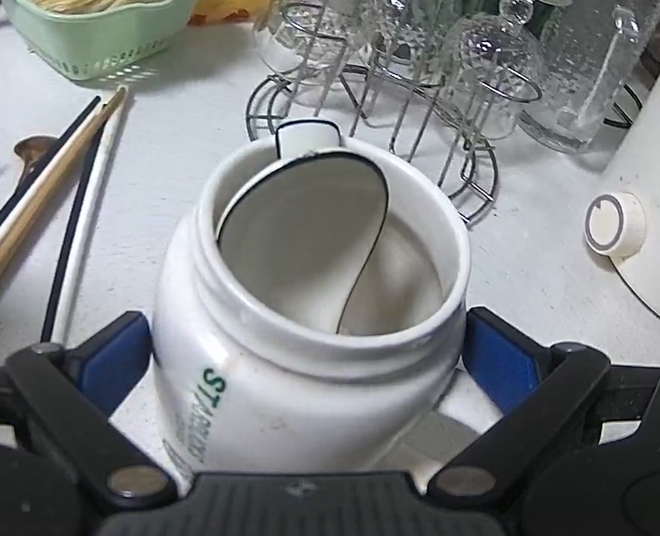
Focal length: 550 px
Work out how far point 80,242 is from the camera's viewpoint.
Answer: about 0.257 metres
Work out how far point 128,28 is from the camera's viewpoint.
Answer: about 0.304 metres
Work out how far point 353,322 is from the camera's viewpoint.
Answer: about 0.153 metres
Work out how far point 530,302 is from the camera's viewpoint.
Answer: about 0.305 metres
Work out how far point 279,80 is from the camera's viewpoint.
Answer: about 0.373 metres
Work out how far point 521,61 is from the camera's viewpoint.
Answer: about 0.318 metres
